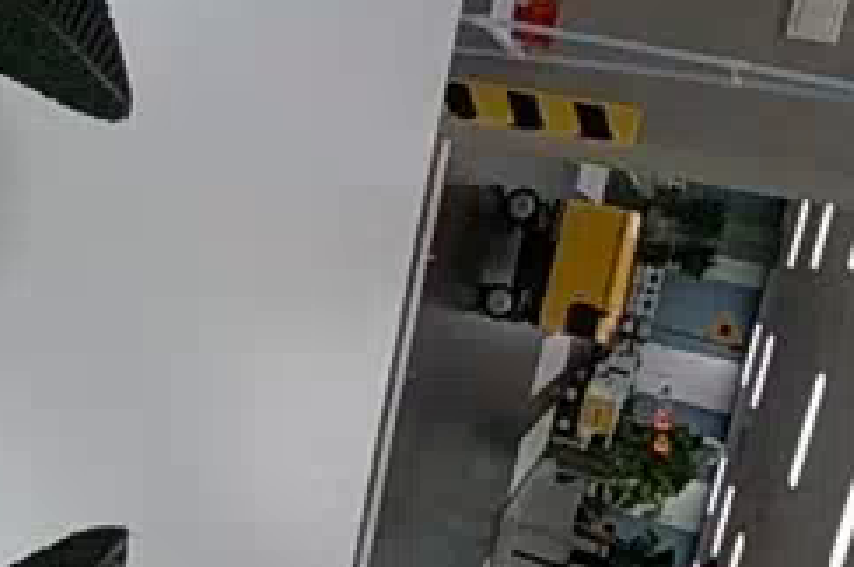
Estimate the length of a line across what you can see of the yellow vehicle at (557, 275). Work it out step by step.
Physical size ≈ 71.6 cm
Edges: (547, 331), (573, 200)
Apparent size = √((573 − 547)² + (331 − 200)²) = 134 px
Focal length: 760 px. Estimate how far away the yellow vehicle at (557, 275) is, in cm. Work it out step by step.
Distance from the camera = focal length × physical size ÷ apparent size = 760 × 71.6 ÷ 134 = 406.1 cm
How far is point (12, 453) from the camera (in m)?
0.25
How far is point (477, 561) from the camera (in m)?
5.79
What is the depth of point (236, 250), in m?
0.35
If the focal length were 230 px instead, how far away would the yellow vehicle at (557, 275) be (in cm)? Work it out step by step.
Distance from the camera = focal length × physical size ÷ apparent size = 230 × 71.6 ÷ 134 = 122.9 cm
